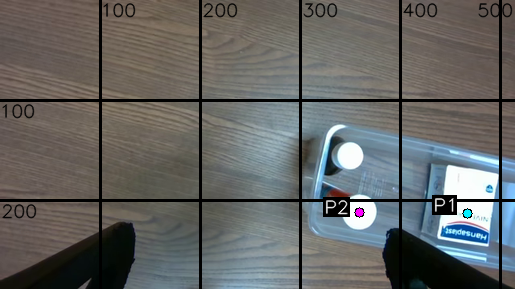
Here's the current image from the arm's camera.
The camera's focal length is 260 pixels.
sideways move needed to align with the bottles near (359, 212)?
For the bottles near (359, 212): 99 millimeters right.
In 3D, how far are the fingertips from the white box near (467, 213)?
414 millimeters.
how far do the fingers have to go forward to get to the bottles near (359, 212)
130 millimeters or so.
